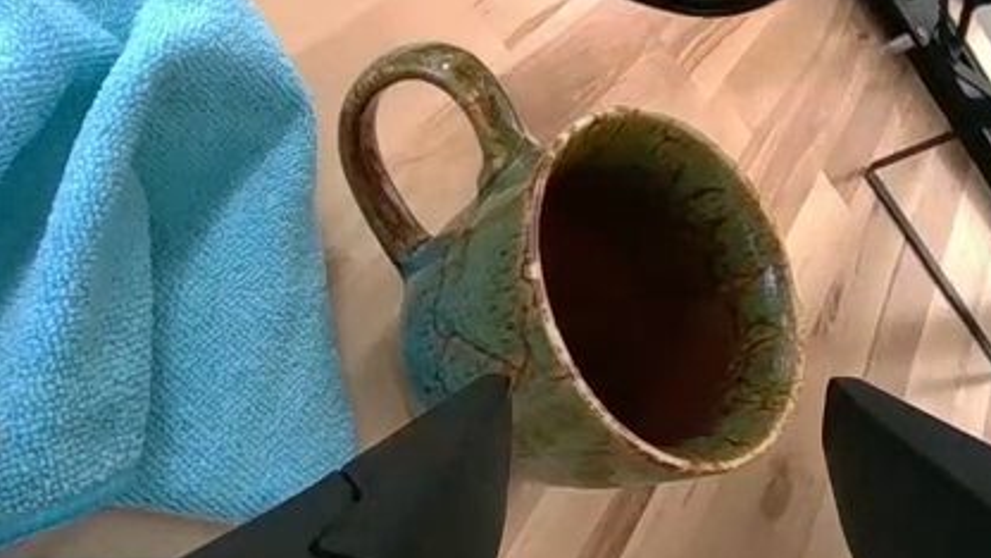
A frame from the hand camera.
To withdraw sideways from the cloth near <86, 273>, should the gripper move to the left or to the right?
Right.

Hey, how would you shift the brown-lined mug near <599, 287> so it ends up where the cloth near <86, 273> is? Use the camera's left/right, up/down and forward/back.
Left: 4.8 inches, up: 0.2 inches and back: 3.6 inches.

